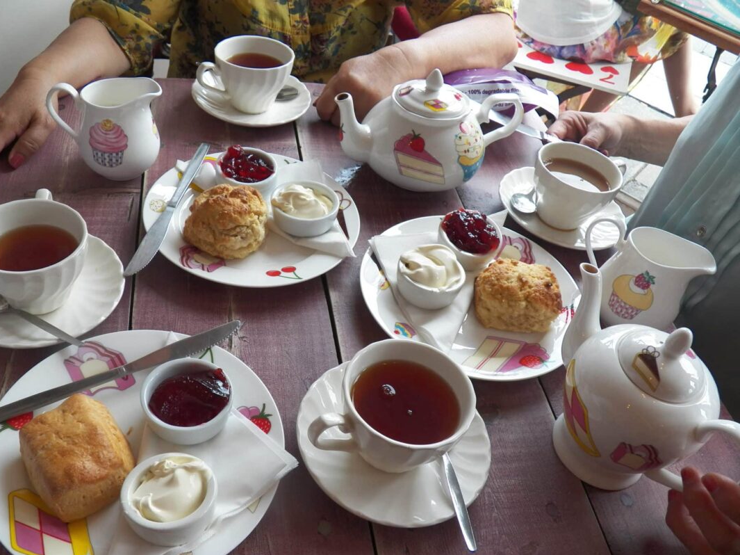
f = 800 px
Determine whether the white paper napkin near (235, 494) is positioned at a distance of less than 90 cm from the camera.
yes
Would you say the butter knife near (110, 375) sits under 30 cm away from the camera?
no
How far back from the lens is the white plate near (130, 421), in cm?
56.6
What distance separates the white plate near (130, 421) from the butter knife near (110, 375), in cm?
4.0
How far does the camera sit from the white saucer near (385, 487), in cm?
54.8
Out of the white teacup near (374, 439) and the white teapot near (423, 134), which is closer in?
white teacup
